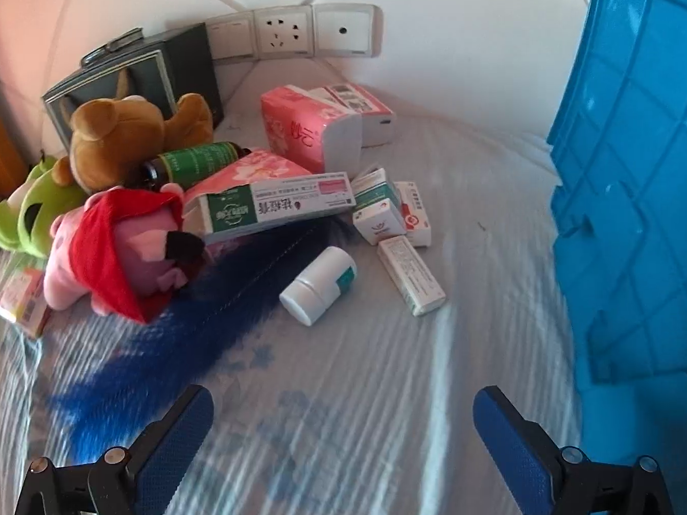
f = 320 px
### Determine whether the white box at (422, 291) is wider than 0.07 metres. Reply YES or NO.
NO

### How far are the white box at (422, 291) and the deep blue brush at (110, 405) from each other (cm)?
Approximately 25.6 centimetres.

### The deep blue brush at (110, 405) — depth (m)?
Roughly 0.178 metres.

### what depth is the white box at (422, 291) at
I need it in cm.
I'd estimate 23.6 centimetres.

